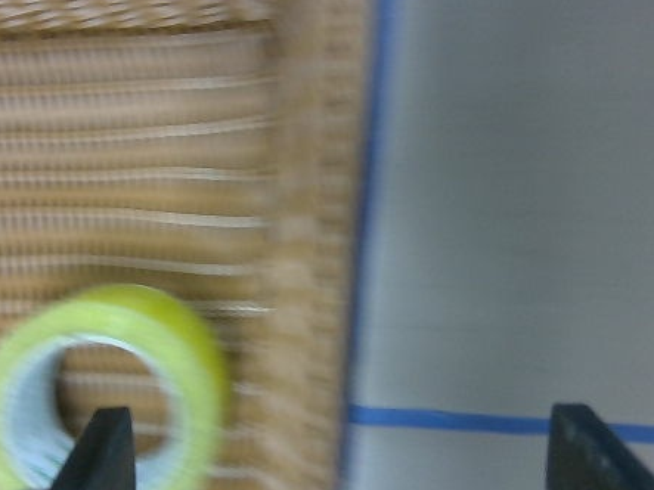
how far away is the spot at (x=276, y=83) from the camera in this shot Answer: About 325 mm.
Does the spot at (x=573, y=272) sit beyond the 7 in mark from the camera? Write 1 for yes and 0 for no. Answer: 1
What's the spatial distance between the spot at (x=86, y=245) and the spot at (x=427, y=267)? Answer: 171 mm or so.
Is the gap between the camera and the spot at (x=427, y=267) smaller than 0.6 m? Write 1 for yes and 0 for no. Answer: 1
